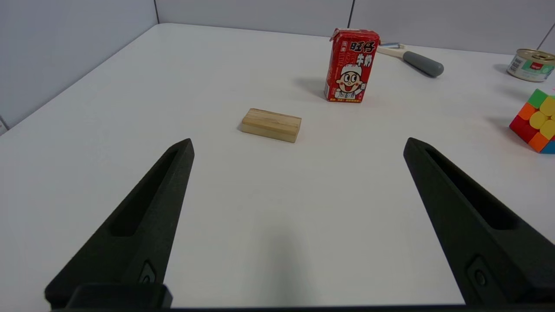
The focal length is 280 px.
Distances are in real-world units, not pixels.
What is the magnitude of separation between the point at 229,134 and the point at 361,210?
16.0cm

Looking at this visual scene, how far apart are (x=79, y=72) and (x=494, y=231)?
476mm

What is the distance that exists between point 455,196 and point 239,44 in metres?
0.51

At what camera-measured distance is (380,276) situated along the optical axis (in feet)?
0.64

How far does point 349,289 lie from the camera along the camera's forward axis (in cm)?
18.7

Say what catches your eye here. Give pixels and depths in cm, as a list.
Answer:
- peeler [412,56]: 49.8 cm

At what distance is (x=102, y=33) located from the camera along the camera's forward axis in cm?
42.0

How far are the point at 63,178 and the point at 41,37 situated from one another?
0.629 ft

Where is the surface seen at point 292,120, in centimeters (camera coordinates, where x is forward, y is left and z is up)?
(30.9, -1.2, 4.4)

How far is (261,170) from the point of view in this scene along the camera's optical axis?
10.57 inches

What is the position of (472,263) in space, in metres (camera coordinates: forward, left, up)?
(0.079, -0.054, -0.030)

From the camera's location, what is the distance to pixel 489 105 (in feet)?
1.34

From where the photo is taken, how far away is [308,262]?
20.0cm

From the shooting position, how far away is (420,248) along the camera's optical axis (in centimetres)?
21.6

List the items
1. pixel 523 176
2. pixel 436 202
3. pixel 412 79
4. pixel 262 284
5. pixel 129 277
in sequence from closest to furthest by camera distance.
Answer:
pixel 129 277 < pixel 436 202 < pixel 262 284 < pixel 523 176 < pixel 412 79

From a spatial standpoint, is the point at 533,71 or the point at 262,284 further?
the point at 533,71

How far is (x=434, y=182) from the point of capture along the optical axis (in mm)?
99

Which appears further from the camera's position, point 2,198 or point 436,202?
point 2,198
